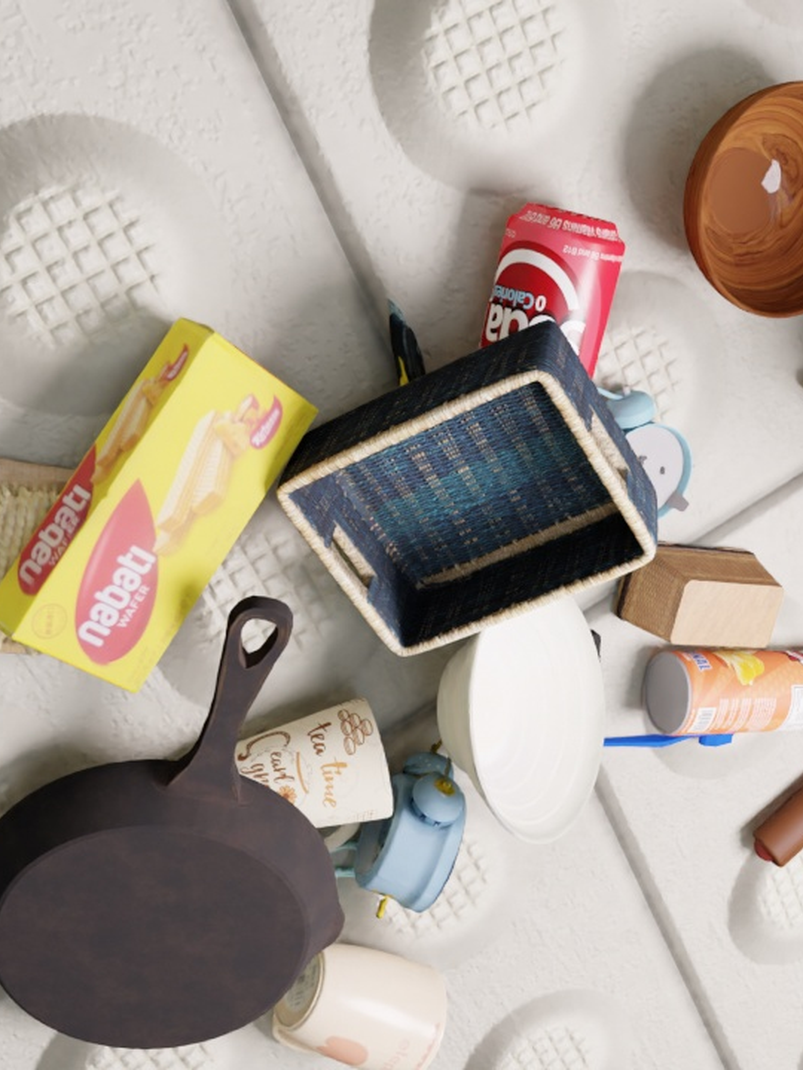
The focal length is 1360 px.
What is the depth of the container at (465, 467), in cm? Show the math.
Endpoints: (328, 572), (623, 433)
Real size ≈ 19.6 cm
Apparent size = √((623 − 328)² + (572 − 433)²) = 326 px
Distance from the camera = focal length × real size ÷ apparent size = 1360 × 19.6 ÷ 326 = 81.8 cm
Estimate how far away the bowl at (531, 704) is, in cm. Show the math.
Endpoints: (541, 606), (539, 842)
Real size ≈ 15.8 cm
Apparent size = √((541 − 539)² + (842 − 606)²) = 236 px
Distance from the camera = focal length × real size ÷ apparent size = 1360 × 15.8 ÷ 236 = 91.1 cm
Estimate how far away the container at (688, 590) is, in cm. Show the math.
Endpoints: (618, 591), (782, 603)
Real size ≈ 12.0 cm
Apparent size = √((782 − 618)² + (603 − 591)²) = 164 px
Distance from the camera = focal length × real size ÷ apparent size = 1360 × 12.0 ÷ 164 = 99.5 cm
